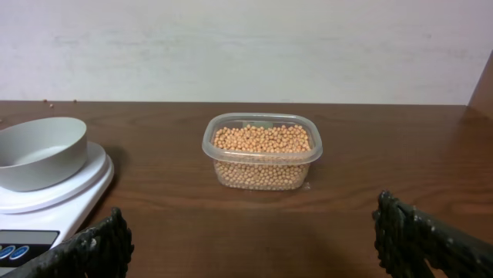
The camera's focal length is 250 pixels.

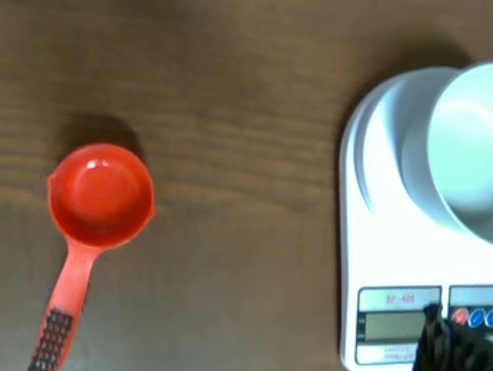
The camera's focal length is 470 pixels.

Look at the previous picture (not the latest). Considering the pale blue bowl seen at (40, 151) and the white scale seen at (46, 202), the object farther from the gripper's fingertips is the pale blue bowl.
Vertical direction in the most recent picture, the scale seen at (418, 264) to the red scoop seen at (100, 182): up.
